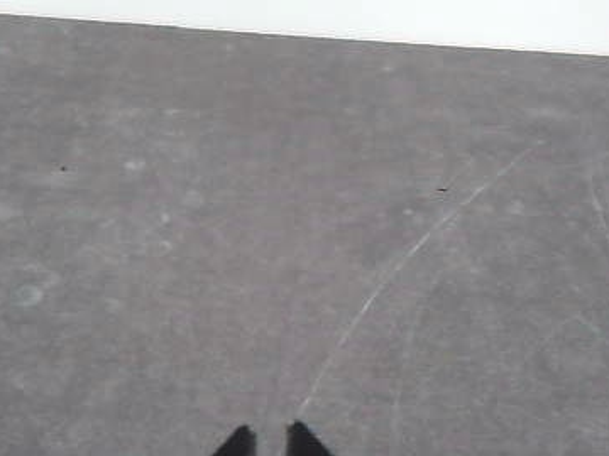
the spot at pixel x=400, y=147 or the spot at pixel x=496, y=88 nearer camera: the spot at pixel x=400, y=147
the spot at pixel x=543, y=129 vs the spot at pixel x=9, y=443 depth delta: 30.6 centimetres
the spot at pixel x=496, y=88 distance from the spot at pixel x=542, y=117: 5.7 centimetres
the spot at pixel x=542, y=117 depth (from camera): 58.7 centimetres
the spot at pixel x=603, y=61 camera distance: 72.1 centimetres
camera range to the spot at pixel x=608, y=130: 57.6 centimetres
